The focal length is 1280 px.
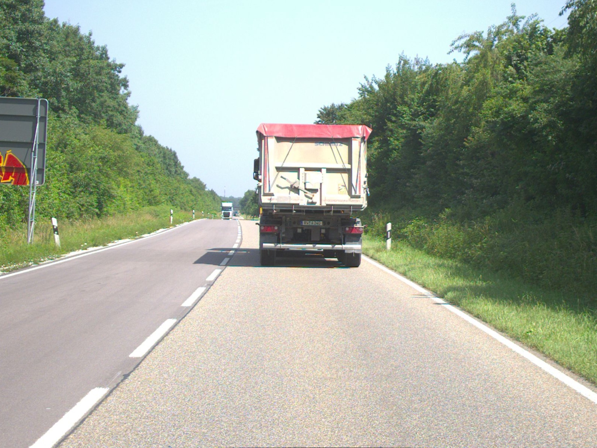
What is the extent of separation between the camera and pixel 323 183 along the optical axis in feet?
95.3

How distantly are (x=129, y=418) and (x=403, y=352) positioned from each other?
15.9ft

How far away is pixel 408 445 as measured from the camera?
8.19 metres

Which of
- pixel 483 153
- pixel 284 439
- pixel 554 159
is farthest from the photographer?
pixel 483 153

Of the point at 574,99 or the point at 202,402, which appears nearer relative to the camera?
the point at 202,402

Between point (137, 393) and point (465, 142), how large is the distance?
40.8m

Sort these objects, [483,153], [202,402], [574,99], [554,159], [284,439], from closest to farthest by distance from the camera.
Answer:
[284,439], [202,402], [574,99], [554,159], [483,153]

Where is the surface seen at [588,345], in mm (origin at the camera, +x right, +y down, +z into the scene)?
(3027, 1262, 13312)

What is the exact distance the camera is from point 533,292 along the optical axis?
2110 cm

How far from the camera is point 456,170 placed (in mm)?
54342

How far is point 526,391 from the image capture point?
1062 cm

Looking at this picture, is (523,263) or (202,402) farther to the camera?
(523,263)

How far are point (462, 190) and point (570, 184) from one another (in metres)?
16.5

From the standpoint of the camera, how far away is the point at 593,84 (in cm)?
2737

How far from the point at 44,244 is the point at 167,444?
25917 millimetres

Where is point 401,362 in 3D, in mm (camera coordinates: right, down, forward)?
(999, 1333, 12415)

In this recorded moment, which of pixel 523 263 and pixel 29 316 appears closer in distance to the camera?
pixel 29 316

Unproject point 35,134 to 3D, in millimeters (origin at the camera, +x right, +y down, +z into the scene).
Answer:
(-7697, -2585, 37508)

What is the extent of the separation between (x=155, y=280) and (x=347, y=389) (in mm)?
13749

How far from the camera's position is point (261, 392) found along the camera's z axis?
1042 centimetres

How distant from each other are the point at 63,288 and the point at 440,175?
37.2 m

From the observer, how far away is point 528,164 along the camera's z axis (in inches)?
1599

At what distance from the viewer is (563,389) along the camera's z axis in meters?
10.8
